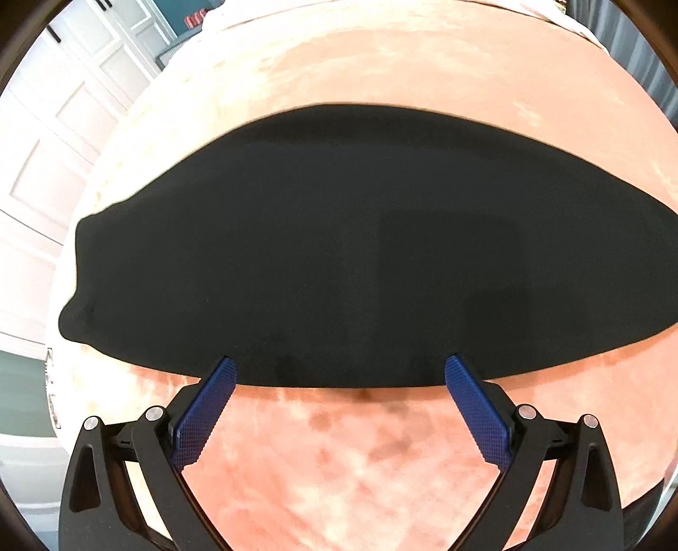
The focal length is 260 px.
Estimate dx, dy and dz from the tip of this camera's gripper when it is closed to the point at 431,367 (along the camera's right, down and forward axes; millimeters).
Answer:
(52, 15, 11)

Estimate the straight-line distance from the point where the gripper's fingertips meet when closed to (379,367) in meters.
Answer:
0.031

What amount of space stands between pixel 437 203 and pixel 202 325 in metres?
0.190

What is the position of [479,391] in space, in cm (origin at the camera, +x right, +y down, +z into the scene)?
(5.0, 4.0, 8.1)

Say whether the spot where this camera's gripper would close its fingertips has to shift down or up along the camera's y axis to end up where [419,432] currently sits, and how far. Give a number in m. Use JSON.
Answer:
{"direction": "down", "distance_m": 0.056}

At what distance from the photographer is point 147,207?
21.8cm

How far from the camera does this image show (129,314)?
18.4cm

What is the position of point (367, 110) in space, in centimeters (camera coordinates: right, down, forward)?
(2.3, -15.7, 20.1)

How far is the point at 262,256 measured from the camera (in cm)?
17.8

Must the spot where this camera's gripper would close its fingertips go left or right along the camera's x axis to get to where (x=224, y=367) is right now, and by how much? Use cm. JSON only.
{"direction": "left", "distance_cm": 5.2}

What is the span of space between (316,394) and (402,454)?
0.067 meters

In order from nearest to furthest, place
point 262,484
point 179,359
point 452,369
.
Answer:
point 452,369 → point 262,484 → point 179,359

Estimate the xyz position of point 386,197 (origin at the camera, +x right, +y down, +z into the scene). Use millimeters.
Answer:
(31, -60, 176)

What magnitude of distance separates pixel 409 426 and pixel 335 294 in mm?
94

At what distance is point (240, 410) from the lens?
15.5cm

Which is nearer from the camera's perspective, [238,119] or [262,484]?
[262,484]

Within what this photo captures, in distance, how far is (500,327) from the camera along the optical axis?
0.461ft

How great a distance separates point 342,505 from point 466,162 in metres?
0.265

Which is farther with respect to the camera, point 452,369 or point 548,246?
point 548,246

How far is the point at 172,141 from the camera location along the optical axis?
265mm

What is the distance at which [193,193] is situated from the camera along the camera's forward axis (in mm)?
208

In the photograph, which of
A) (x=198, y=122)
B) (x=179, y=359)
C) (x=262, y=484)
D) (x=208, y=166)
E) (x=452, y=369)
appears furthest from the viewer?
(x=198, y=122)

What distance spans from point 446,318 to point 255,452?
15.4 cm

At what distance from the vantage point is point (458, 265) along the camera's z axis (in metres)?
0.155

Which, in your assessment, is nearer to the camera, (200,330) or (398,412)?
(398,412)

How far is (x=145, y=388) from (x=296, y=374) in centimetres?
15.0

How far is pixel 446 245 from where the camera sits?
0.524ft
